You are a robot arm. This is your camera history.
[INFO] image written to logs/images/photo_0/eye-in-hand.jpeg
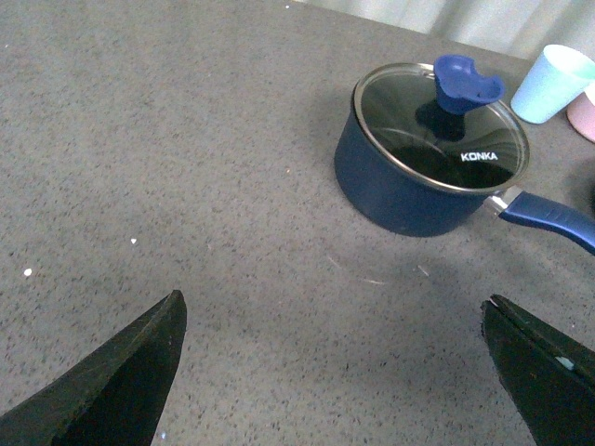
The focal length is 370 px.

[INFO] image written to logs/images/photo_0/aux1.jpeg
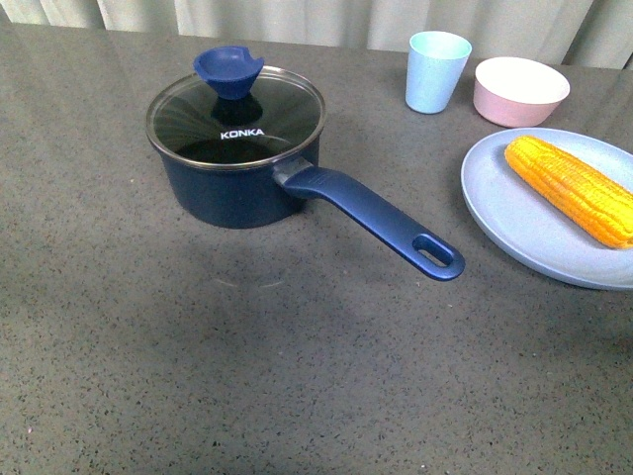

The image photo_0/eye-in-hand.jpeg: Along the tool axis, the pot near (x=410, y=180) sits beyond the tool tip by 7.8 inches.
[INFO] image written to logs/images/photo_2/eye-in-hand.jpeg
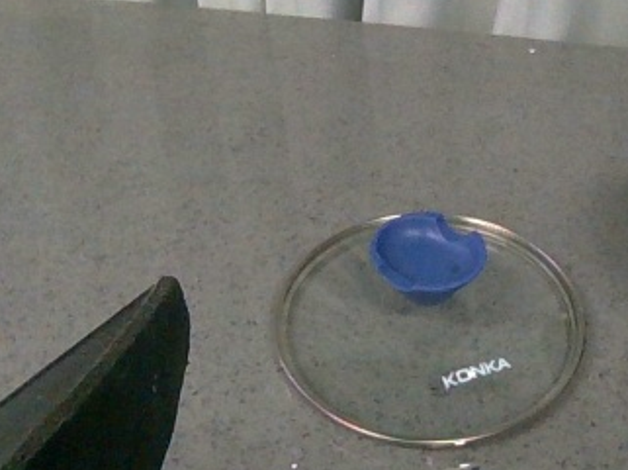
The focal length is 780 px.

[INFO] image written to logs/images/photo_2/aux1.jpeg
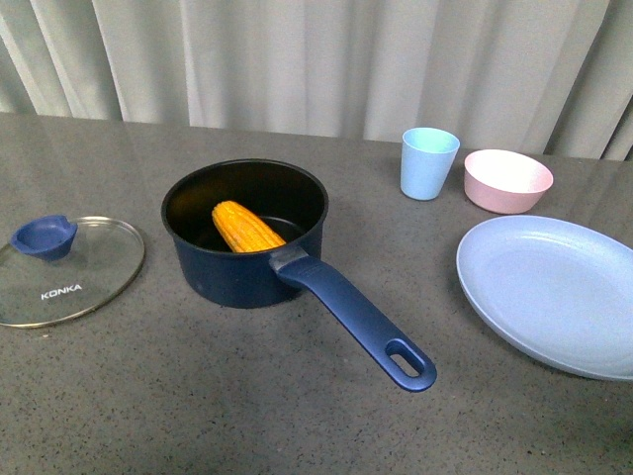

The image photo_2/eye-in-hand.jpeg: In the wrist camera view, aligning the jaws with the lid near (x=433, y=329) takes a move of 0.1 inches to the left and 9.0 inches down.
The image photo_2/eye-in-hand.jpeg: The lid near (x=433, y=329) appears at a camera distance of 16.7 inches.
